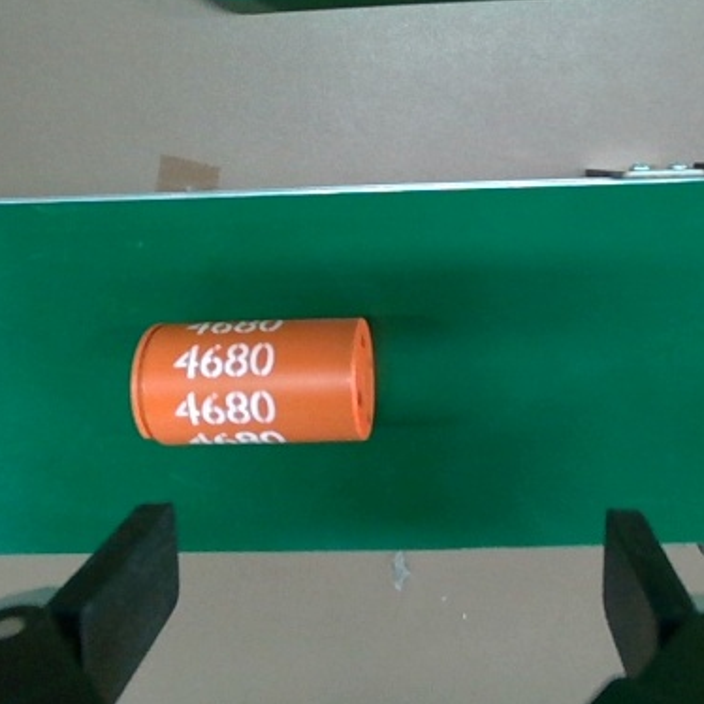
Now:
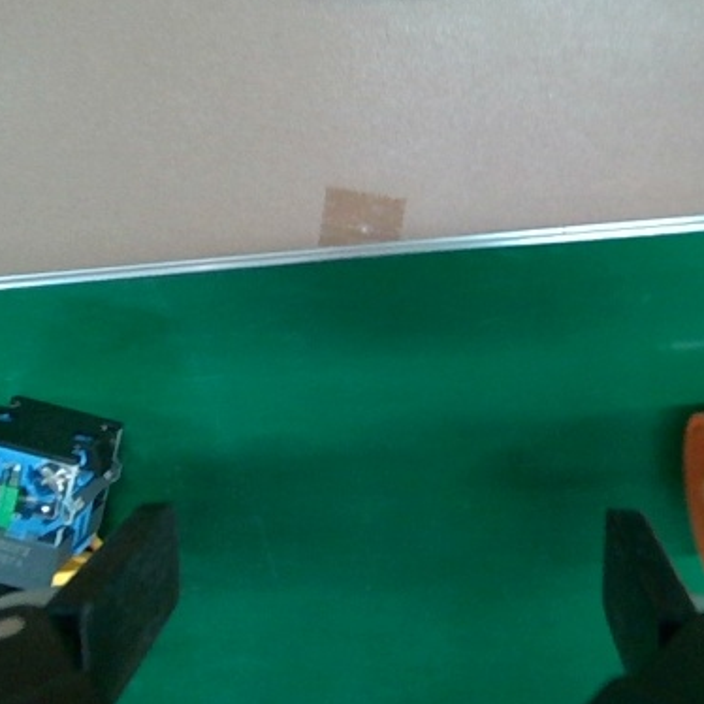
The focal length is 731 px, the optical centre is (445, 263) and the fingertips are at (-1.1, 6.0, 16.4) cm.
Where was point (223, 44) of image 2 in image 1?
[84, 42]
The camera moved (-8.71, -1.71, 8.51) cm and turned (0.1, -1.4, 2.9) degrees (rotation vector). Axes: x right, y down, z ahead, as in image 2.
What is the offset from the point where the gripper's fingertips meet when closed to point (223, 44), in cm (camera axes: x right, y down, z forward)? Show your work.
Same point in image 1: (84, 42)
Lens distortion: small
Corrected for the turn = (84, 42) rotated by (-0.1, 1.4, -2.9) degrees = (96, 64)
Shift in x = 96 - 223 = -127 px
Pixels from centre = 96 - 445 = -349 px
Depth = (focal length * move right - pixels from centre * move ahead) / shift = (731 * (-8.71) - (-349) * 8.51) / (-127) = (-6367.01 - (-2969.99)) / (-127) = -3397.02 / (-127) = 26.7 cm
Right of the camera = (x - centre x) * depth / focal length = (223 - 445) * 26.7 / 731 = -8.1 cm
Down from the camera = (y - centre y) * depth / focal length = (44 - 263) * 26.7 / 731 = -8.0 cm
From the fingertips = (right, down, depth) - fingertips = (-8.1, -8.0, 26.7) - (-1.1, 6.0, 16.4) = (-7.0, -14.0, 10.3) cm
Would closing now pinch that exact spot? no
